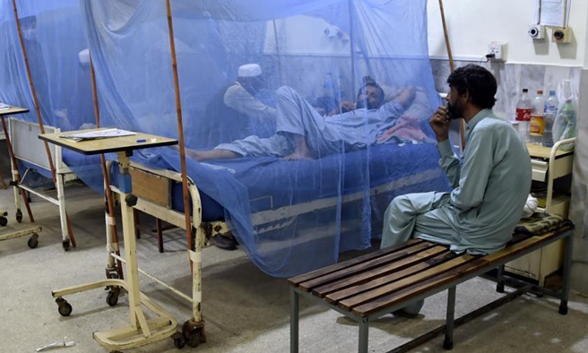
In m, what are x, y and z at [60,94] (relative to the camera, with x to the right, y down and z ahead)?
(-1.56, -0.55, 4.12)

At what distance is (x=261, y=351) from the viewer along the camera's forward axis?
283 cm

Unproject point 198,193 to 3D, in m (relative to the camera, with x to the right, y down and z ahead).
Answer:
(-0.44, 0.08, 2.84)

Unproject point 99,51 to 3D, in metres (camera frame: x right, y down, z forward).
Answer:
(-1.00, -0.64, 3.19)

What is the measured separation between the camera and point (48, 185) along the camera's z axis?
529 cm

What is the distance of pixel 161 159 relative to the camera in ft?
10.3

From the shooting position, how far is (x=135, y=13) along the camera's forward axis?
2956mm

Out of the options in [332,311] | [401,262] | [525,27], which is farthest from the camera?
[525,27]

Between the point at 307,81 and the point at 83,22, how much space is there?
3.93 ft

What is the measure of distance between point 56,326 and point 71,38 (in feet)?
6.19

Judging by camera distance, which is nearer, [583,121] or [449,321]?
[449,321]

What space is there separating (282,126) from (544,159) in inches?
56.1

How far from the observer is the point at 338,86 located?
334 cm

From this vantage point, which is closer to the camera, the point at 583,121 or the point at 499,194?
the point at 499,194

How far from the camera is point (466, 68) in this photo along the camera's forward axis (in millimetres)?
2869

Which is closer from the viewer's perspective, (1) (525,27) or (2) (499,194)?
(2) (499,194)

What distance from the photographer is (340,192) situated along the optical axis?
3273mm

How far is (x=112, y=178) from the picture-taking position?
356 centimetres

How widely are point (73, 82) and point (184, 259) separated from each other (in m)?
1.38

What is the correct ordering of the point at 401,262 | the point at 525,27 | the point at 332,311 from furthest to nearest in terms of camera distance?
the point at 525,27, the point at 332,311, the point at 401,262

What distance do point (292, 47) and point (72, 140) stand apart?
117cm

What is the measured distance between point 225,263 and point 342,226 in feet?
3.03

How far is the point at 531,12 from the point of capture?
12.3 feet
